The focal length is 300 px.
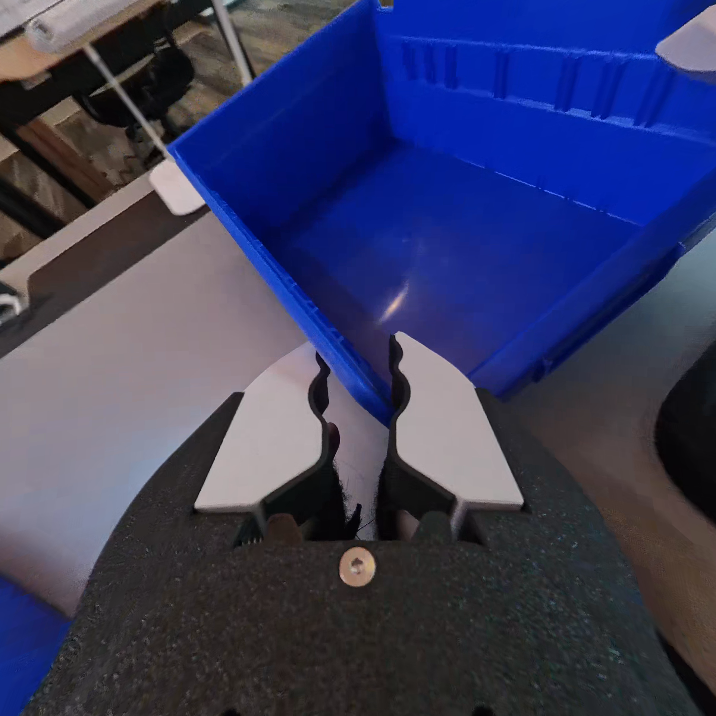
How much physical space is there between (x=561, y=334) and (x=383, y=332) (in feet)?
0.39

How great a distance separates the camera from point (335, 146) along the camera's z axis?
29.8 cm

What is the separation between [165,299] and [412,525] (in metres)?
0.32

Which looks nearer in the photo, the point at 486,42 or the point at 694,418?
the point at 694,418

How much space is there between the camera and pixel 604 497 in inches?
6.14

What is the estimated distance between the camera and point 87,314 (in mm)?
336

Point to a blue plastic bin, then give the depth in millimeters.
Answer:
(445, 217), 251 millimeters

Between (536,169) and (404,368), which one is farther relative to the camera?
(536,169)

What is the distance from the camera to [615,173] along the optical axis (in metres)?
0.19

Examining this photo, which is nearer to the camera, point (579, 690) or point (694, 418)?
point (579, 690)

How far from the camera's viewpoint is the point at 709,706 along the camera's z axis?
0.363ft

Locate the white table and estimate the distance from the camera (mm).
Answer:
(135, 348), 293 mm

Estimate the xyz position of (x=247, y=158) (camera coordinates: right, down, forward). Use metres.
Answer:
(-0.097, -0.174, 0.262)

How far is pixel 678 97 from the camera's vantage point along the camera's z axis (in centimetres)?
14.6

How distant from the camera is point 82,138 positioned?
105.15 inches

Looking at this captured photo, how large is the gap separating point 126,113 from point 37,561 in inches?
74.50

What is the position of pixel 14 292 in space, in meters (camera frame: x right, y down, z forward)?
(-0.449, -0.086, 0.393)

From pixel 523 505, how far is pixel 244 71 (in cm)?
55.3

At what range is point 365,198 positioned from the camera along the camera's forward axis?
29.2 centimetres
